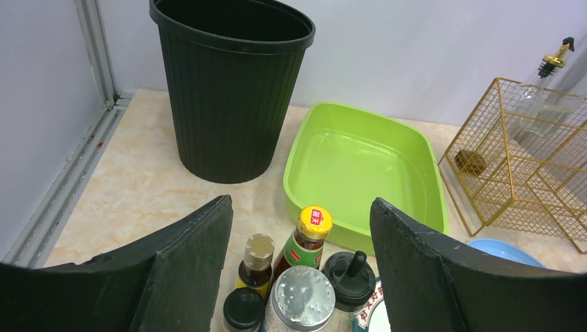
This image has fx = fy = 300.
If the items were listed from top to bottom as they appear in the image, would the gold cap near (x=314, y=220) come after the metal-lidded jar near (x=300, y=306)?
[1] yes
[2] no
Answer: 2
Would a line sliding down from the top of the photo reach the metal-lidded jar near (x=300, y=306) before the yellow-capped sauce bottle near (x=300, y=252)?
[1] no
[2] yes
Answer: 1
